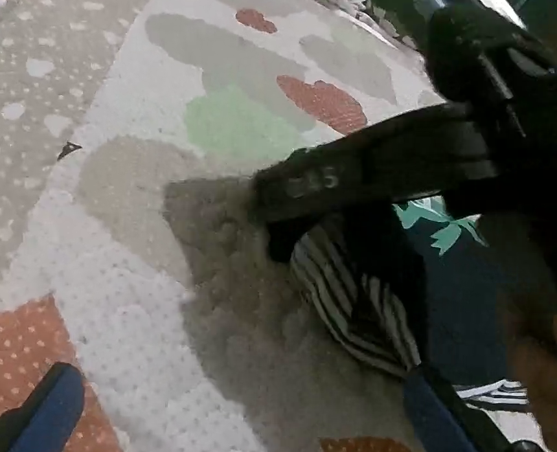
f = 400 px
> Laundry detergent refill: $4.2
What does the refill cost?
The refill costs $4.2.
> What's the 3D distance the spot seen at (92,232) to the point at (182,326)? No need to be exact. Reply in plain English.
The actual distance between the spot seen at (92,232) and the point at (182,326) is close to 5cm.
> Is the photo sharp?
No, the photo is somewhat blurry, especially the parts close to the camera.
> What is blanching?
Briefly boiling food, then cooling it quickly
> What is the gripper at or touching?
Dark cloth with striped trim
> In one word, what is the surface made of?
Fabric
